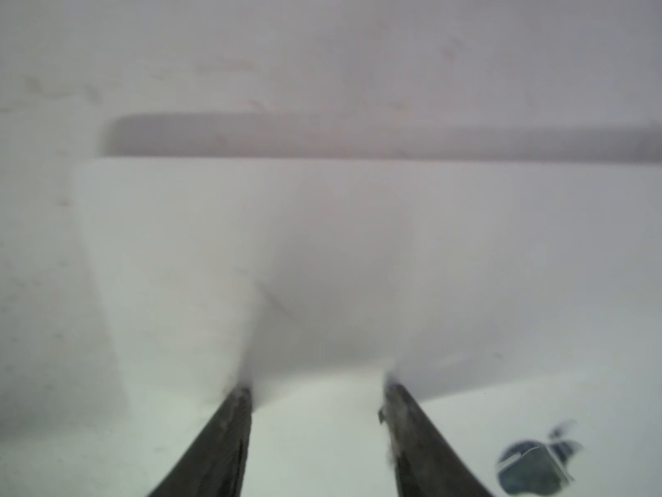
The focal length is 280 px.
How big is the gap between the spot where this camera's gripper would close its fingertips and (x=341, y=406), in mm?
23

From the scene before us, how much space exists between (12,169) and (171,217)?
47 millimetres

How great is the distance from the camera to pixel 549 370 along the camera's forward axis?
0.108m

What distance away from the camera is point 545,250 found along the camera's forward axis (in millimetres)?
92

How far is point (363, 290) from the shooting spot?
0.319 feet

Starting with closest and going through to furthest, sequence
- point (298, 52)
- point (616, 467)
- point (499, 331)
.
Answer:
1. point (298, 52)
2. point (499, 331)
3. point (616, 467)

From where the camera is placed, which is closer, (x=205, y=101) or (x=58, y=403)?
(x=205, y=101)

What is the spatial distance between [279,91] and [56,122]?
0.210 feet

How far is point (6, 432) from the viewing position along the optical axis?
10.9 centimetres

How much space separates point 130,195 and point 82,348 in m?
0.060

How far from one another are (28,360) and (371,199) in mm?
136

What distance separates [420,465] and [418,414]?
0.012 m

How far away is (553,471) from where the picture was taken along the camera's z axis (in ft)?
0.409

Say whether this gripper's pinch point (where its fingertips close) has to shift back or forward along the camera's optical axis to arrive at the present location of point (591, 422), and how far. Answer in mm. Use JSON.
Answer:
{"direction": "forward", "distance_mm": 20}

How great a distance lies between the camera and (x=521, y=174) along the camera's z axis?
0.282 feet

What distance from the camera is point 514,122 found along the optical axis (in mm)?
82

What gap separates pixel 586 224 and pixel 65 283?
0.168 meters

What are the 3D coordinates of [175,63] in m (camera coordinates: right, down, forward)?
(-0.042, -0.046, 0.072)

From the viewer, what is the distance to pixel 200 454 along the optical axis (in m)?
0.065

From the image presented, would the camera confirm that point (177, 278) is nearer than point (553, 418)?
Yes

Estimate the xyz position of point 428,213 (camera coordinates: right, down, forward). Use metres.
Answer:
(0.030, -0.010, 0.088)

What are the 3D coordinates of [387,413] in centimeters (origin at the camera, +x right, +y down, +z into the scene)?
(2.0, 5.6, 10.4)

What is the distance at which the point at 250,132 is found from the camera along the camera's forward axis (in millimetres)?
78

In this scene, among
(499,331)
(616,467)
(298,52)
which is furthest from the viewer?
(616,467)

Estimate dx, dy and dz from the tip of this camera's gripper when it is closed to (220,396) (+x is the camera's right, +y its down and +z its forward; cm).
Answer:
(-4.0, 0.5, 1.4)

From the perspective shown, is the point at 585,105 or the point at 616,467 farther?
the point at 616,467

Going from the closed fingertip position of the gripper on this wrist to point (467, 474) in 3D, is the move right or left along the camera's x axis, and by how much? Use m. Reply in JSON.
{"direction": "right", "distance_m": 0.034}
